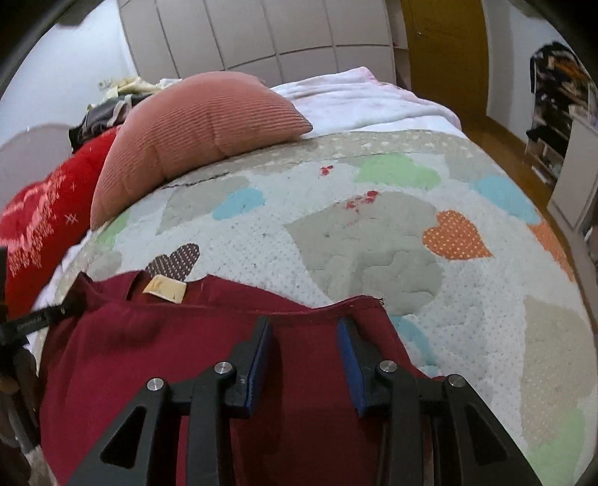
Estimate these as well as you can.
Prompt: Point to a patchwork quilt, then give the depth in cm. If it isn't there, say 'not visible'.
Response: (373, 239), 16.5 cm

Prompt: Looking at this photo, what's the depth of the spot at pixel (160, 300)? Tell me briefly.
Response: Somewhere near 16.6 cm.

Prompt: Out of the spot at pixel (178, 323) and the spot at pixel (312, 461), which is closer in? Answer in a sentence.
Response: The spot at pixel (312, 461) is closer to the camera.

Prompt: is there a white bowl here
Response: No

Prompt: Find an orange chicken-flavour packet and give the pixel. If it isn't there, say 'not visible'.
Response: not visible

